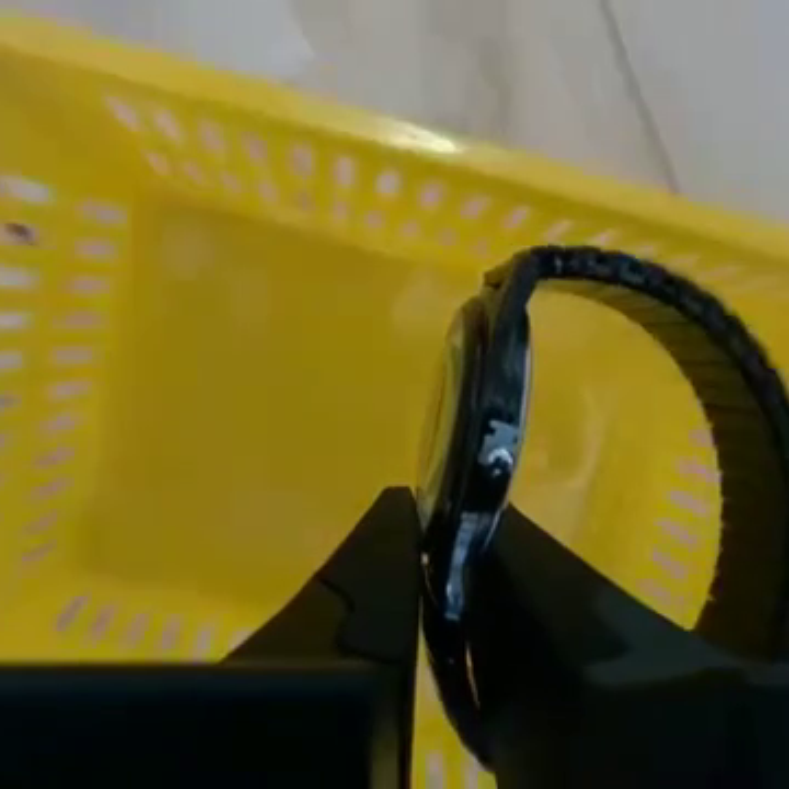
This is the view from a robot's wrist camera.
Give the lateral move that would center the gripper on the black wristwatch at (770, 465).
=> 4.0 centimetres to the right
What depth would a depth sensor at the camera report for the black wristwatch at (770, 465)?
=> 9.1 centimetres
